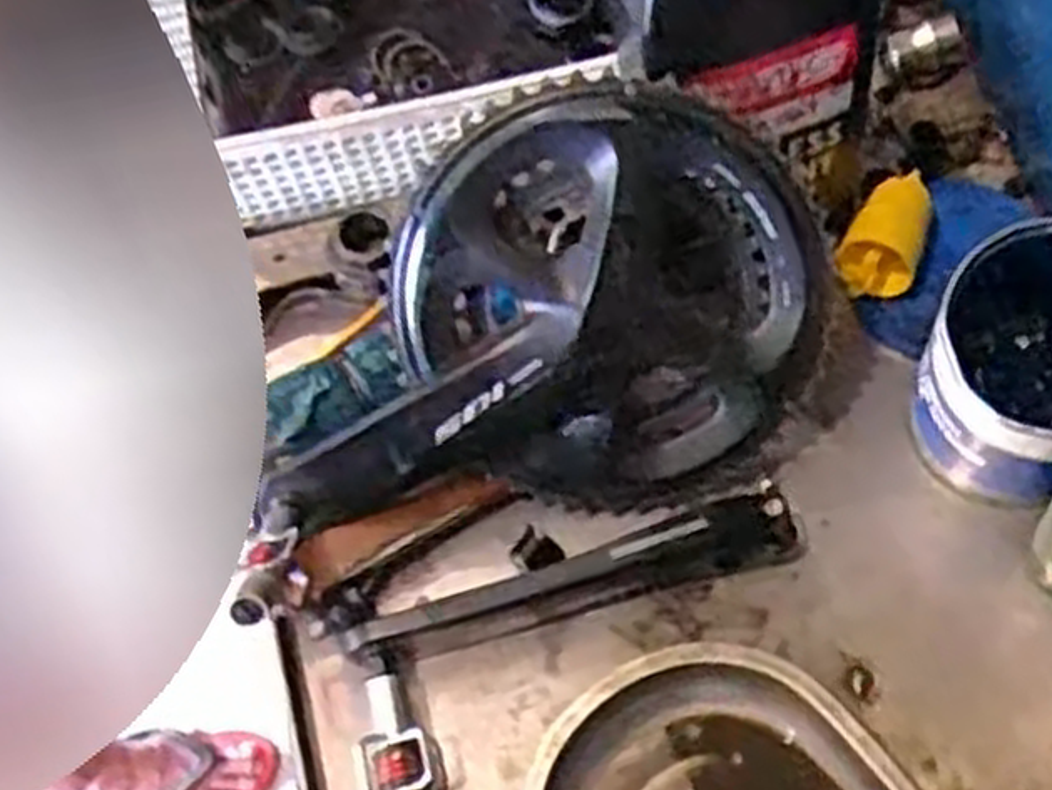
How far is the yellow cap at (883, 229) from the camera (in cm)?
64.4
